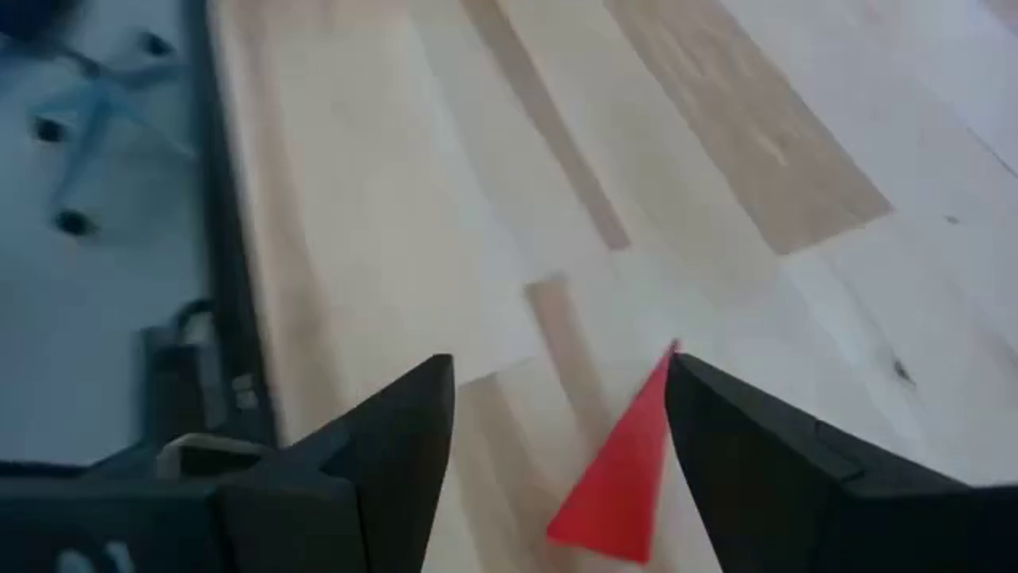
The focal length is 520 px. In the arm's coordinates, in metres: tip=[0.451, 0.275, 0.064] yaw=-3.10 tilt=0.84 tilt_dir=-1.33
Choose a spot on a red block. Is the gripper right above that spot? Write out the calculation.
Red block: at (602, 522)
Spot straight below the gripper: (589, 436)
Gap right in the image ≈ 0.002 m
Gap up in the image ≈ -0.026 m
Image right, in the arm's axes = (cos(yaw), sin(yaw)) = (cos(-3.10), sin(-3.10)) = (-0.999, -0.042)
Image up, in the arm's axes = (-sin(yaw), cos(yaw)) = (0.042, -0.999)
Move = gap right · image right + gap up · image up = 0.002 · (-0.999, -0.042) + (-0.026) · (0.042, -0.999) = (-0.003, 0.026) m
New position = tip + move = (0.451, 0.275) + (-0.003, 0.026) = (0.448, 0.301) m
Distance to move = √((-0.003)² + 0.026²) = 0.026 m
Lined up (within 0.02 m)? 0.026 ≥ 0.02, so no
